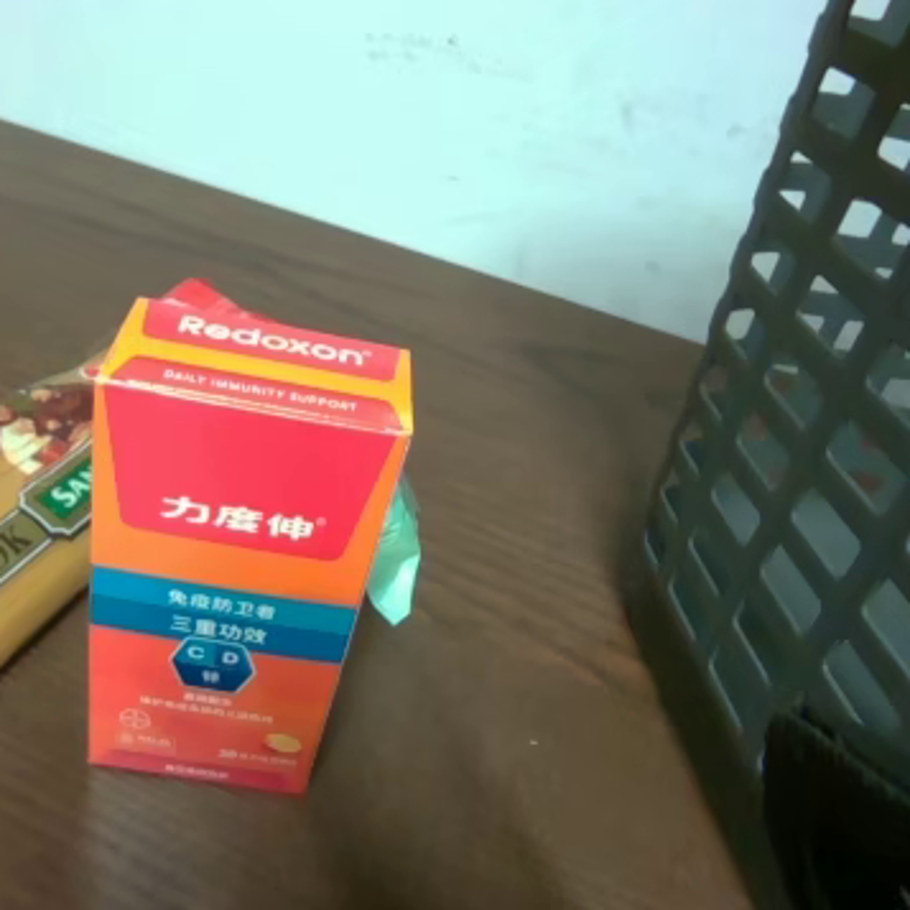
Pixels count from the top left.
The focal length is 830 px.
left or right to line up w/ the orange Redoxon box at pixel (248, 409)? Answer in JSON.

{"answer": "left"}

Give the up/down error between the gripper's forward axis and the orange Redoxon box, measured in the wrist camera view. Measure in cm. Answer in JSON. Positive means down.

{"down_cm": -0.3}

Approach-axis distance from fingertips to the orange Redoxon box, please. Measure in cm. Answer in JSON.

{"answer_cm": 9.1}

